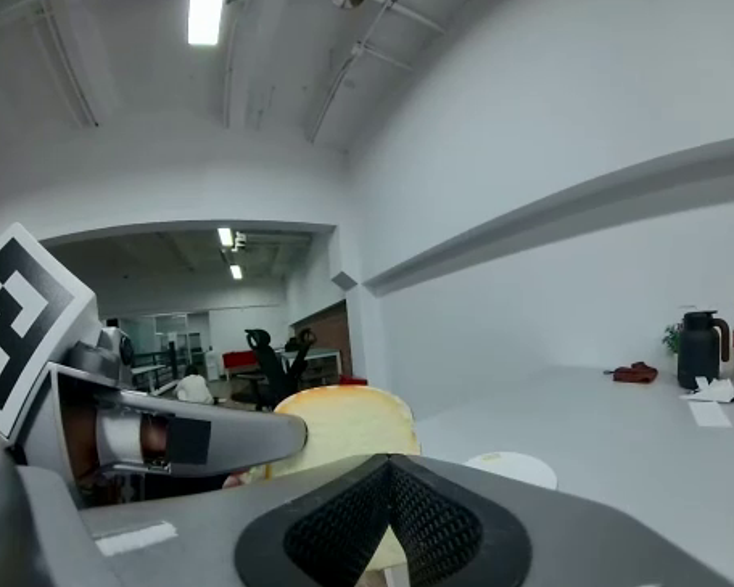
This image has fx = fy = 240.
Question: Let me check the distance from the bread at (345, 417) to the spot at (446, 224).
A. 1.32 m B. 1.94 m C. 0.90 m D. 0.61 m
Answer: A. 1.32 m

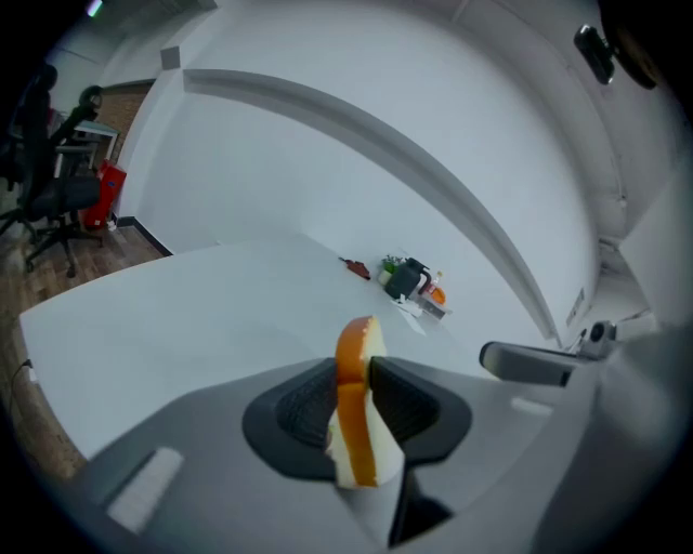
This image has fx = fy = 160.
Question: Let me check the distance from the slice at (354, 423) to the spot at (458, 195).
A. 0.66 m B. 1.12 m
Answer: B. 1.12 m

